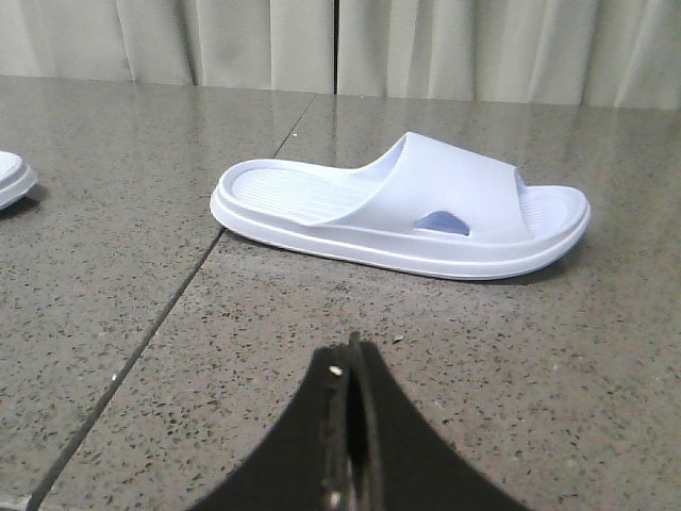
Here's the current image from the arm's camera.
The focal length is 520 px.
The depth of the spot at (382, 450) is 2.9 inches.
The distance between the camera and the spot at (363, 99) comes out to 27.8 inches.
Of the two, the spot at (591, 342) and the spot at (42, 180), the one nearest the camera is the spot at (591, 342).
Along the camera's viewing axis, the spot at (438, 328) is 10.4 inches out.
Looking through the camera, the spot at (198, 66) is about 29.2 inches away.
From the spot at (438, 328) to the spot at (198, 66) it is 24.1 inches.
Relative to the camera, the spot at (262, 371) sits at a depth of 9.1 inches.
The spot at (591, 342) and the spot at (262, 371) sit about 6.2 inches from each other.
